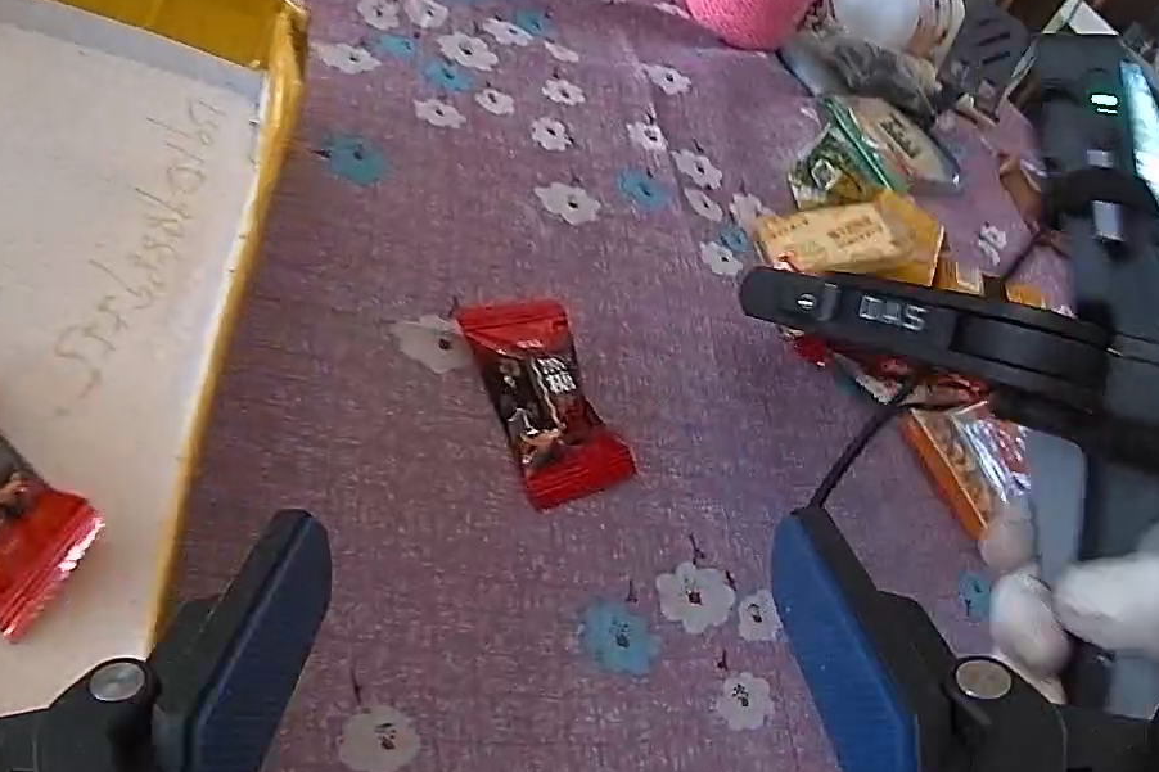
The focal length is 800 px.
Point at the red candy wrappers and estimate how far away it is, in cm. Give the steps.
Position in the image: (545, 397)
Endpoints: (500, 301), (588, 495)
Span in pixels = √((588 - 500)² + (495 - 301)²) = 213 px
Actual span ≈ 6.8 cm
Depth = focal length · actual span / span in pixels = 800 · 6.8 / 213 = 25.5 cm
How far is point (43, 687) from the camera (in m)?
0.127
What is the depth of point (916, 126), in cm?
54.3
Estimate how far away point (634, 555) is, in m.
0.220
